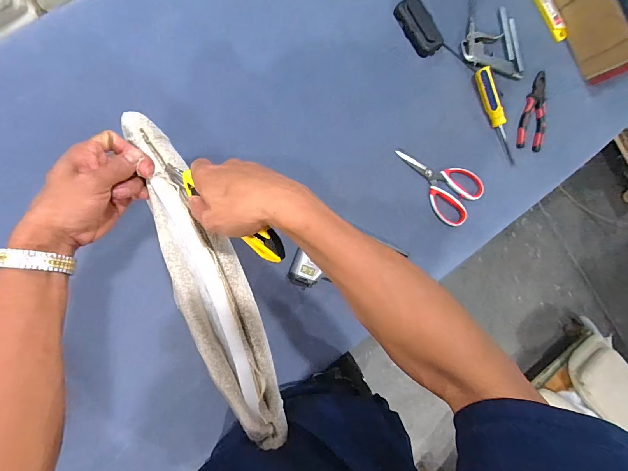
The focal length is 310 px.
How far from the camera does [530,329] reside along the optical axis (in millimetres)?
1436

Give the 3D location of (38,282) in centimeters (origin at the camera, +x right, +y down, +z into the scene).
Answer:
(-24.4, 4.1, 27.7)

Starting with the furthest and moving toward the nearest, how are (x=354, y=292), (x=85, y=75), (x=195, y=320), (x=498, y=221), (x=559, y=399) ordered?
1. (x=559, y=399)
2. (x=498, y=221)
3. (x=85, y=75)
4. (x=195, y=320)
5. (x=354, y=292)

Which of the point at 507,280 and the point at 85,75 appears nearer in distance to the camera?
the point at 85,75

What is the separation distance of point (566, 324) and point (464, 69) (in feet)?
4.576

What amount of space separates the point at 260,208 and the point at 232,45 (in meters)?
0.427

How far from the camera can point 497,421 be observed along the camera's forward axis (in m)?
0.219

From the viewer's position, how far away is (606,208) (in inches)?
68.70

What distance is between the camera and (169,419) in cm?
55.4

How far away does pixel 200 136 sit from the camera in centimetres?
53.0

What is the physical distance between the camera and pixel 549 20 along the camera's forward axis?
64.1 centimetres

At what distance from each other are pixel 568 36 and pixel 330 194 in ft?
1.980

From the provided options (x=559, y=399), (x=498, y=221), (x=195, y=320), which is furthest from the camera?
(x=559, y=399)

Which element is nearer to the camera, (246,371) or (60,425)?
(60,425)

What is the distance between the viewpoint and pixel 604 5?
567 millimetres

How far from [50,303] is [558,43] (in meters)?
0.960

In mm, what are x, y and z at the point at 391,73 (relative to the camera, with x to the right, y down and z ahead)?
(149, -313, 606)

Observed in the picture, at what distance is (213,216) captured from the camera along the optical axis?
0.930 ft

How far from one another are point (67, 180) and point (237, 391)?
27.7cm

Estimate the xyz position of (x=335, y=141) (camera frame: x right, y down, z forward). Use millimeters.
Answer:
(40, -175, 585)

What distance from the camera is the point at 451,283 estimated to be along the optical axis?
1614 mm

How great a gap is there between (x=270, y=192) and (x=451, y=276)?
1570mm

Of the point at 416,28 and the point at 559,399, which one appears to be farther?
the point at 559,399
